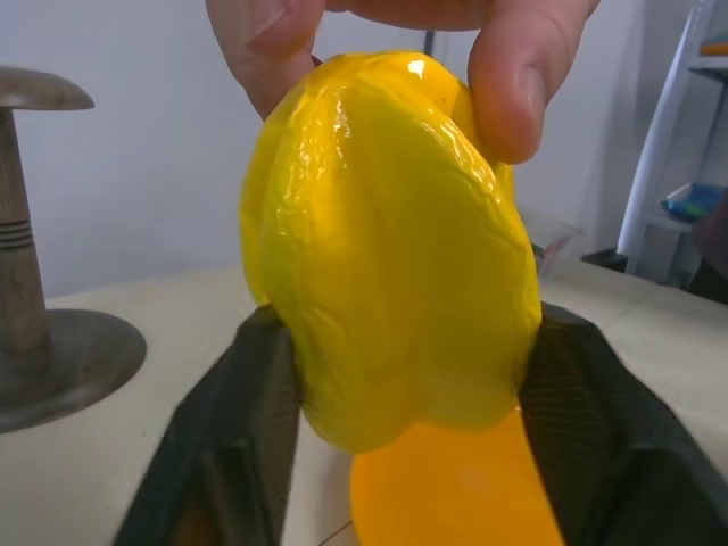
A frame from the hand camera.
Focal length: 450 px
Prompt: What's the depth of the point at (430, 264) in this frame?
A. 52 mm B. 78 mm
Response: B.

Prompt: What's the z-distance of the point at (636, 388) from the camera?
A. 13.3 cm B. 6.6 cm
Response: B.

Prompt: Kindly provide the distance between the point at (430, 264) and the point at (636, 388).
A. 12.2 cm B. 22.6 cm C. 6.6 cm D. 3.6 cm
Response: D.

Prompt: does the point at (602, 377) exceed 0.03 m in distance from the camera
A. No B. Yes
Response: B.

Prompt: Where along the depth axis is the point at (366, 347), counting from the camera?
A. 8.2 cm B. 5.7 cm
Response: A.

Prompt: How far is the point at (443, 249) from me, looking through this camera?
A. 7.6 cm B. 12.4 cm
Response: A.

